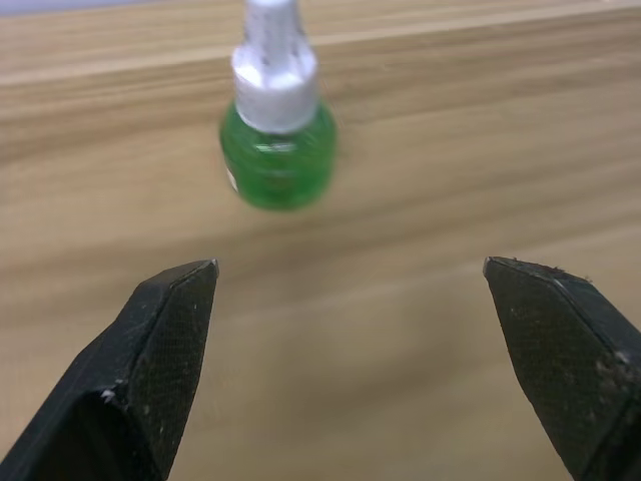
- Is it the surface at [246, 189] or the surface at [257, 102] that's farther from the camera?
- The surface at [246, 189].
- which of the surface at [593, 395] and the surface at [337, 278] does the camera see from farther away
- The surface at [337, 278].
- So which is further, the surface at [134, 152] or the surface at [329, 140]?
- The surface at [134, 152].
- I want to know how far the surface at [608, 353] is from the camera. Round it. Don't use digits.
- Six centimetres.
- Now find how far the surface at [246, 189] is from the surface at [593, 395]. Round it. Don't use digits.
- Twelve centimetres.
